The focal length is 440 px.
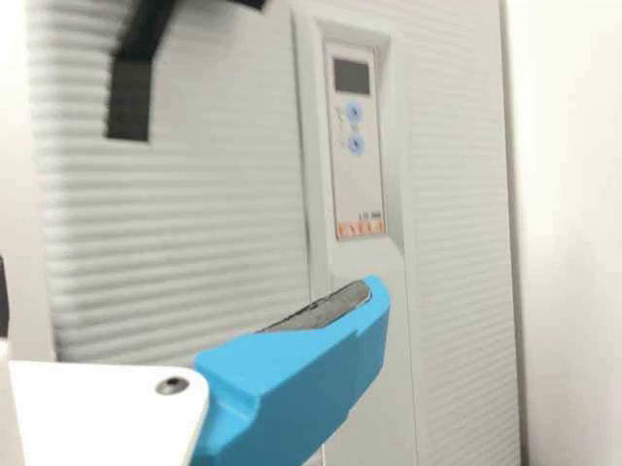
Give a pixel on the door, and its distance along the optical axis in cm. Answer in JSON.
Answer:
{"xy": [194, 204], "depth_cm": 13.5}

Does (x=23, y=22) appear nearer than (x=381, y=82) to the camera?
Yes

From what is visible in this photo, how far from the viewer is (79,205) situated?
0.396ft

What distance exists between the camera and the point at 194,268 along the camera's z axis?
0.444 ft

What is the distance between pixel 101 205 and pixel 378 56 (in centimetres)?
11.0

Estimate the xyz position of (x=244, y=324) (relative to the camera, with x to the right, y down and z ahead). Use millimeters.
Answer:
(-22, 30, 143)

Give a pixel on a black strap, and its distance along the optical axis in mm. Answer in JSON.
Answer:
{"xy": [129, 97], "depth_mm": 126}

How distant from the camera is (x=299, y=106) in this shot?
0.150 meters

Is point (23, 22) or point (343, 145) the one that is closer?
point (23, 22)

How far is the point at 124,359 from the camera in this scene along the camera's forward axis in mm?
127

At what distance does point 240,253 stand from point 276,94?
0.178 feet

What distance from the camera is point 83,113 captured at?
4.74 inches

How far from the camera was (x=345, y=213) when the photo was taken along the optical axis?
0.160 meters

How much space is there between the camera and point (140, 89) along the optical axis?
0.127 metres

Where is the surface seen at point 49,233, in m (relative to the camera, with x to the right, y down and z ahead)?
(-0.070, 0.000, 0.119)

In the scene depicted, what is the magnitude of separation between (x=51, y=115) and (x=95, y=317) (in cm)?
5.6

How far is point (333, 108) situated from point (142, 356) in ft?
0.339

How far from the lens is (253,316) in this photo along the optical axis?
144mm

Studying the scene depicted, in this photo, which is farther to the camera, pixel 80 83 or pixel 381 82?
pixel 381 82
